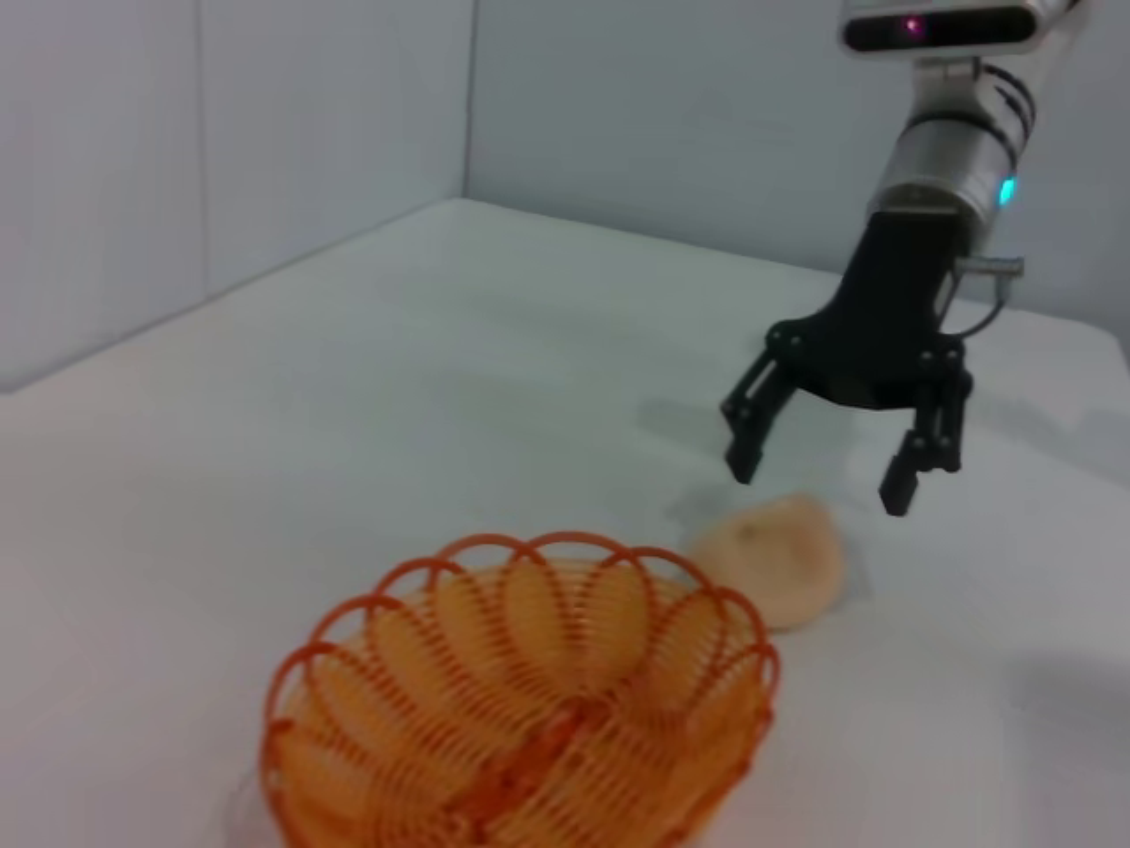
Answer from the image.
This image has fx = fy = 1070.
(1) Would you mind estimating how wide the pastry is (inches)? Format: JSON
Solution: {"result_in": 2.1}
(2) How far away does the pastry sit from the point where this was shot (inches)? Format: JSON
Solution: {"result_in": 17.4}
